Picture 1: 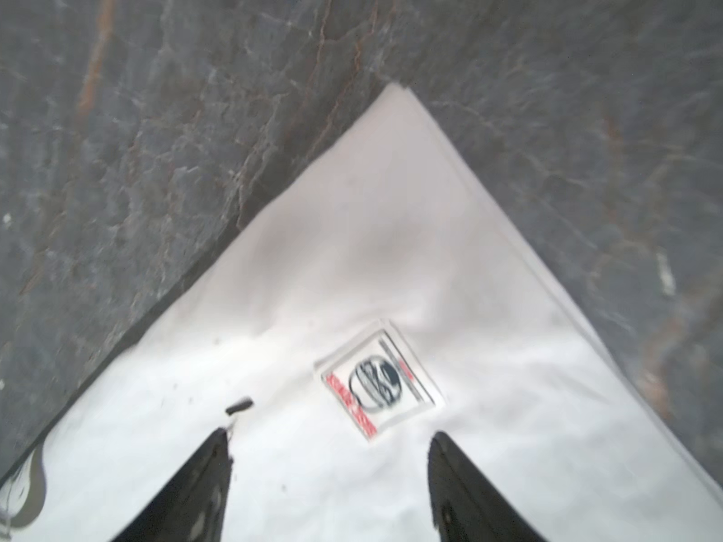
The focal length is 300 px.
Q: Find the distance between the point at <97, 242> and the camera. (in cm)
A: 14.3 cm
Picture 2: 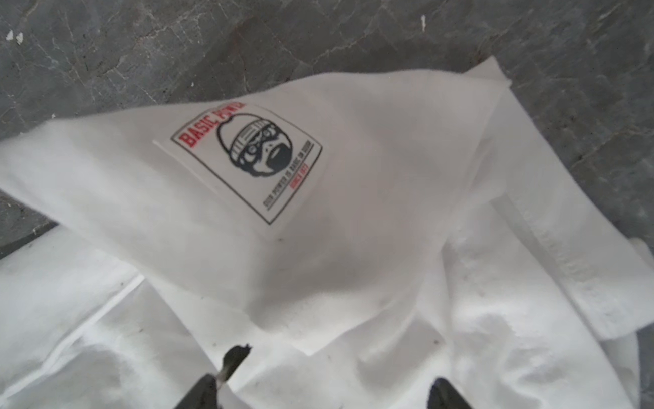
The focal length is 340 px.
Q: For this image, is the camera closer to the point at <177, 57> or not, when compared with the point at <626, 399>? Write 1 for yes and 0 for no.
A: 0
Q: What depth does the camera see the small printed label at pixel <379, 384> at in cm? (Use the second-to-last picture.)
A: 13.4 cm
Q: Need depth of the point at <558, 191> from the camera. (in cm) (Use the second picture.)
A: 13.7 cm
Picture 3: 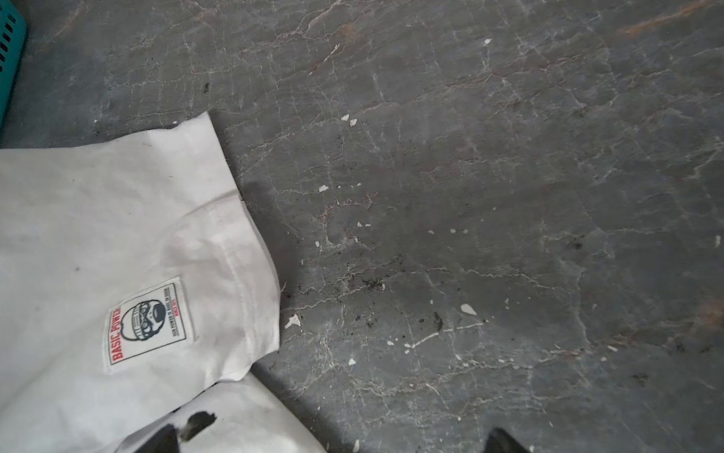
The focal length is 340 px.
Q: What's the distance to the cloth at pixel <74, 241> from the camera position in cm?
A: 21.1 cm
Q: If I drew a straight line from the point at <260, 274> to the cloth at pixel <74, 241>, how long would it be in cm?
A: 13.0 cm
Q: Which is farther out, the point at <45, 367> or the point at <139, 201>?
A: the point at <139, 201>
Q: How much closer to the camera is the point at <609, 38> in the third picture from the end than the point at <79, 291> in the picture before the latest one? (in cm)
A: 8.0 cm
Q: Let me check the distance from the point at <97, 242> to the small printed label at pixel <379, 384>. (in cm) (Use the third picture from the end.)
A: 15.6 cm
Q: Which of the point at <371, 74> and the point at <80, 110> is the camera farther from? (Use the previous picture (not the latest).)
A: the point at <80, 110>
